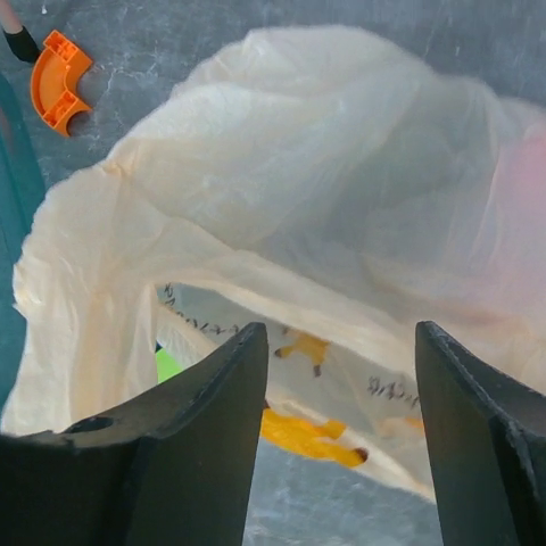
After flipping this image so left swaps with right, is the yellow-orange toy @ (61, 65) on the right or left? -> right
If the gripper closed right now aiming at the yellow-orange toy @ (61, 65), on which side of the gripper, from the camera's view, would the yellow-orange toy @ (61, 65) be left behind, right or left? -> left
